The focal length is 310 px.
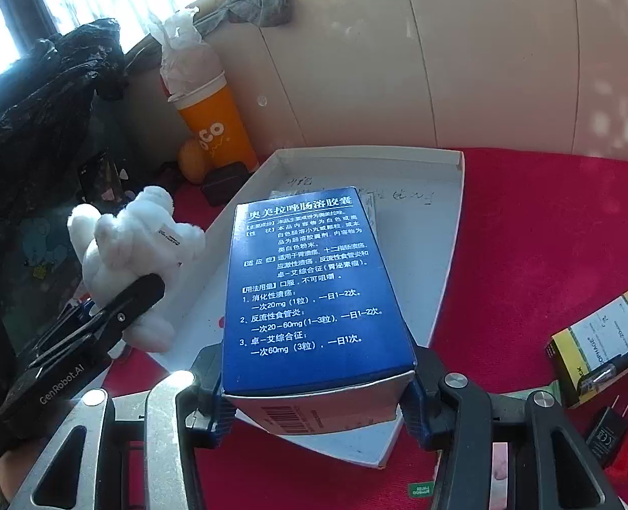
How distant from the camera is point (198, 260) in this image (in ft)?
1.080

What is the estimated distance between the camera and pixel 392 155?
34.1 cm

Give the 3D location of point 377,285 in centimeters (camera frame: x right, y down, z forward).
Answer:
(1.8, 0.9, 8.9)

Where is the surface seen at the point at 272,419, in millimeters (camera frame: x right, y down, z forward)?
(-13, 50, 85)

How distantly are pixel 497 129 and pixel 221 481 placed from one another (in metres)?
0.475

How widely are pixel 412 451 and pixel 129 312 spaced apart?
20.0cm

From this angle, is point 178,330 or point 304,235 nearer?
point 304,235

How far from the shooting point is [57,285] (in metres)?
0.420

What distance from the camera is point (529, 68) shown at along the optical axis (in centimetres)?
24.4

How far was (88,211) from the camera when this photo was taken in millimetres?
188

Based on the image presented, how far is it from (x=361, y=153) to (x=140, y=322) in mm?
301

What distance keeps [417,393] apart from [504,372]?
162mm

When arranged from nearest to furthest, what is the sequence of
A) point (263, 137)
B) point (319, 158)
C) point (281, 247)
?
point (281, 247) → point (319, 158) → point (263, 137)

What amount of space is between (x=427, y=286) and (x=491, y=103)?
24.6 cm

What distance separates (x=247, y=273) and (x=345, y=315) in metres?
0.035

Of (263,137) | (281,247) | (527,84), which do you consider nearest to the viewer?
(281,247)

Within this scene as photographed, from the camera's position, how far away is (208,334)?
29.3 cm

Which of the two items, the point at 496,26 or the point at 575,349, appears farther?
the point at 496,26

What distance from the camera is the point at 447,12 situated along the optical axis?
0.786ft

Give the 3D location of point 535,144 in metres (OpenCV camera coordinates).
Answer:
(0.287, -0.142, 0.310)

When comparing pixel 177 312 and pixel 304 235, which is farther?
pixel 177 312

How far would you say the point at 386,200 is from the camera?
1.110 feet

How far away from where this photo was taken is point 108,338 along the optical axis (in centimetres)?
14.0
